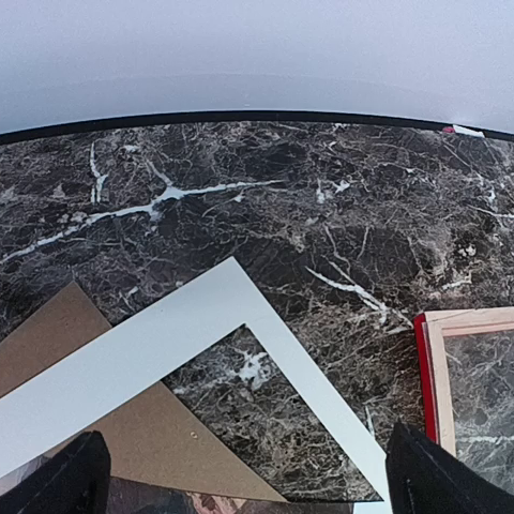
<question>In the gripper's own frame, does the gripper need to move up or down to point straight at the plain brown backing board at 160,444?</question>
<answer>down</answer>
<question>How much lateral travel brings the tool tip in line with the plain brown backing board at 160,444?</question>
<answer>58 millimetres to the left</answer>
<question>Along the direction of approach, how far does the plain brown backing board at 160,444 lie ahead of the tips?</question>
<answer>93 millimetres</answer>
